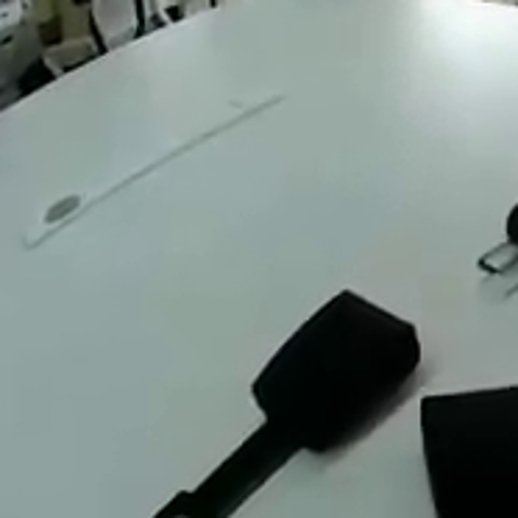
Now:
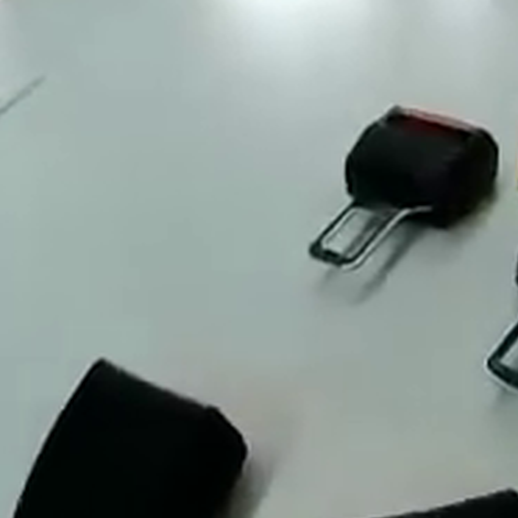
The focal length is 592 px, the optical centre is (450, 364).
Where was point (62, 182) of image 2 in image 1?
[305, 181]
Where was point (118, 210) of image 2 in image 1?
[349, 210]
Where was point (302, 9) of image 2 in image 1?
[494, 90]
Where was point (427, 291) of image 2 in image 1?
out of view
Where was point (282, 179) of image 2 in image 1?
[465, 216]
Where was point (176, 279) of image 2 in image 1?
[387, 263]
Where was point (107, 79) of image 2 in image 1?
[339, 112]
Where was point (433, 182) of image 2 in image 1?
out of view
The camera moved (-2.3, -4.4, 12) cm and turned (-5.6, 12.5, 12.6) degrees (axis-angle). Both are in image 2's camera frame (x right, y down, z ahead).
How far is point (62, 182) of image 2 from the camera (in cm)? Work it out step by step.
In image 1: (305, 181)
Lens distortion: too large to triangulate
Depth by eye ≈ 25.1 cm
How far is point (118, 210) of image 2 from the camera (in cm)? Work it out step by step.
In image 1: (349, 210)
Lens distortion: too large to triangulate
Depth by eye ≈ 23.5 cm
